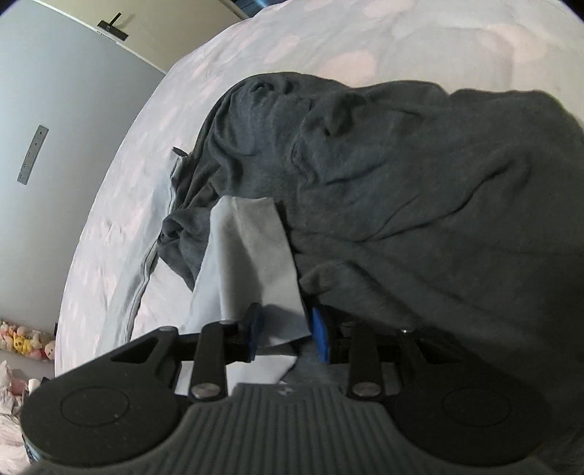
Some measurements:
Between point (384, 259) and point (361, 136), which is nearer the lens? Point (384, 259).
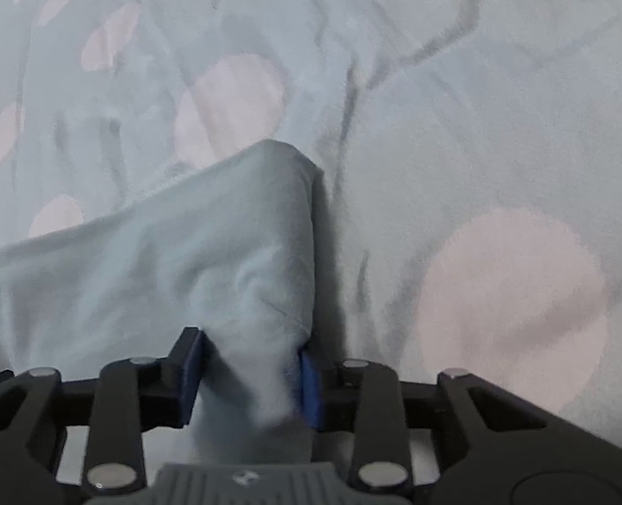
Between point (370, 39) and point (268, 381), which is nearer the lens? Point (268, 381).
